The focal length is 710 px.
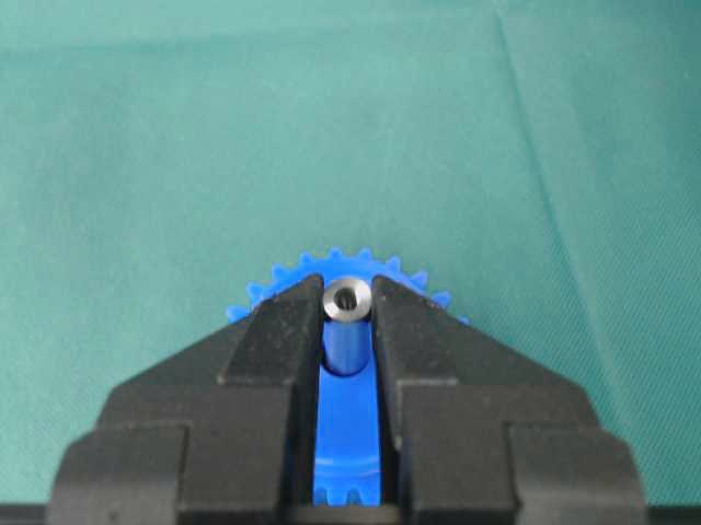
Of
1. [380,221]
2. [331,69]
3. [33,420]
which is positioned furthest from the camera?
[331,69]

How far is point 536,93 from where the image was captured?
11.18 inches

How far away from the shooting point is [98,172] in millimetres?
268

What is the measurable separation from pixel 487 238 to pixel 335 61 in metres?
0.10

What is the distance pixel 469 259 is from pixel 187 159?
0.368 ft

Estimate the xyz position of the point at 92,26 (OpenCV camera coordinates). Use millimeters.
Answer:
(-106, -104, 299)

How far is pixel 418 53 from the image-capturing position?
11.53 inches

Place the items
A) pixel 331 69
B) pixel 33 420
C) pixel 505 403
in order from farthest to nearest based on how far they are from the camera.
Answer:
pixel 331 69 → pixel 33 420 → pixel 505 403

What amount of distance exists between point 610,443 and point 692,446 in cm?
16.3

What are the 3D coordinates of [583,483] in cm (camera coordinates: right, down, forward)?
(2.6, 2.3, 7.9)

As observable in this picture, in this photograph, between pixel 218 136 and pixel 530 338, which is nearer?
pixel 530 338

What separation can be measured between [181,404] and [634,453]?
17.8cm

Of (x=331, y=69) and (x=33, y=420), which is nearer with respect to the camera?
(x=33, y=420)

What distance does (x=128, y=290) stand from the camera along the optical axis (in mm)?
247

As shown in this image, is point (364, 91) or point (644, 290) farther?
point (364, 91)

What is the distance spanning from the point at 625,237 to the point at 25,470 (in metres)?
0.22

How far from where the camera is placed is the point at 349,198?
0.863 feet

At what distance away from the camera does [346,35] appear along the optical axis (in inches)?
11.69

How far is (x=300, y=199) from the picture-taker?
26.3 cm

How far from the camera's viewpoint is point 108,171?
0.27 m

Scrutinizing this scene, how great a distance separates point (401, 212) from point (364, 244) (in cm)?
1.9

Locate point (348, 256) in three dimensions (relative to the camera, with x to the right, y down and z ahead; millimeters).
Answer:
(1, -6, 253)

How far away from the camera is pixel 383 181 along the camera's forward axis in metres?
0.27
